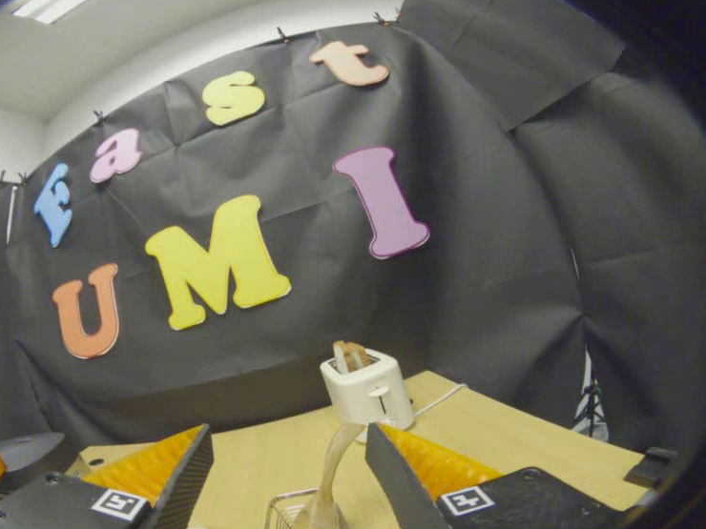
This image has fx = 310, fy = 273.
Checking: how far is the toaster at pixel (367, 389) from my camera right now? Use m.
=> The depth is 0.486 m.
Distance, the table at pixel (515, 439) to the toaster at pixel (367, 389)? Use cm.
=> That's roughly 27.8 cm.
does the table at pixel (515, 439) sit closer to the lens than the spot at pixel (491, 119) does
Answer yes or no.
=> Yes
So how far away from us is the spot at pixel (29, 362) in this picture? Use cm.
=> 62.9 cm, roughly.
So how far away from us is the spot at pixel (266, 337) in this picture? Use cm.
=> Close to 71.5 cm.
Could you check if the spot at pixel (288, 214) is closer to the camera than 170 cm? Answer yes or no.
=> Yes
